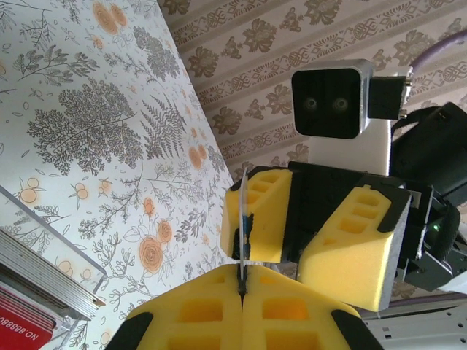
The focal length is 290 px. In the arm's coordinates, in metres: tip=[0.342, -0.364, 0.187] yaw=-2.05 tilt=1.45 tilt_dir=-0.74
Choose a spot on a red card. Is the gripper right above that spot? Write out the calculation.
Red card: at (25, 324)
Spot straight below the gripper: (17, 334)
Offset right in the image ≈ 0.001 m
Offset up in the image ≈ 0.004 m
Image right, in the arm's axes = (cos(yaw), sin(yaw)) = (cos(-2.05), sin(-2.05)) = (-0.461, -0.887)
Image up, in the arm's axes = (-sin(yaw), cos(yaw)) = (0.887, -0.461)
Move = offset right · image right + offset up · image up = 0.001 · (-0.461, -0.887) + 0.004 · (0.887, -0.461) = (0.003, -0.003) m
New position = tip + move = (0.342, -0.364) + (0.003, -0.003) = (0.345, -0.367) m
Distance to move = √(0.003² + (-0.003)²) = 0.004 m
Lined up (within 0.02 m)? 0.004 < 0.02, so yes
